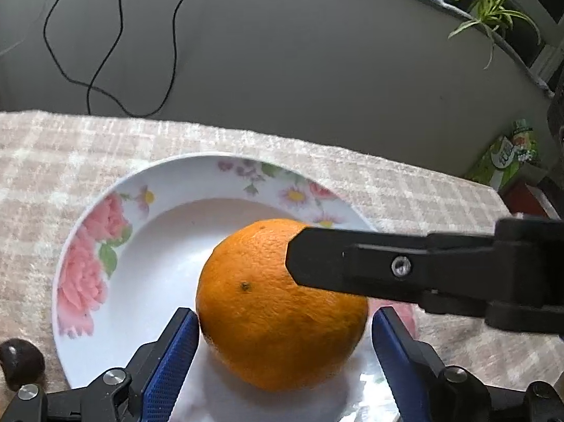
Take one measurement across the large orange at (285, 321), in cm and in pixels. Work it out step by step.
True span ≈ 6.3 cm
Endpoints: (221, 242), (330, 375)
Span in pixels = √((330 - 221)² + (375 - 242)²) = 172 px
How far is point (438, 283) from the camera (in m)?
0.066
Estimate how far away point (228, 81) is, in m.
0.493
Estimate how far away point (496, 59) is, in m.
0.520
